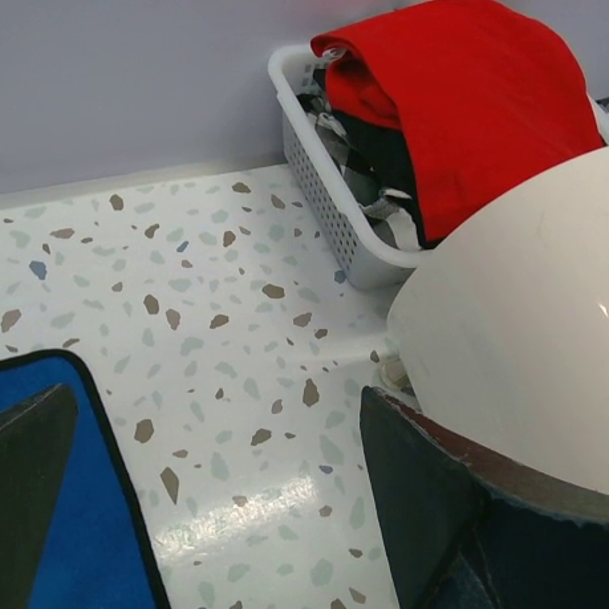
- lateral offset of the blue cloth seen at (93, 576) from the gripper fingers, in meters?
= 0.091 left
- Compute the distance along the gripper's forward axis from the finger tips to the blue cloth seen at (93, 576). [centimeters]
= 1.5
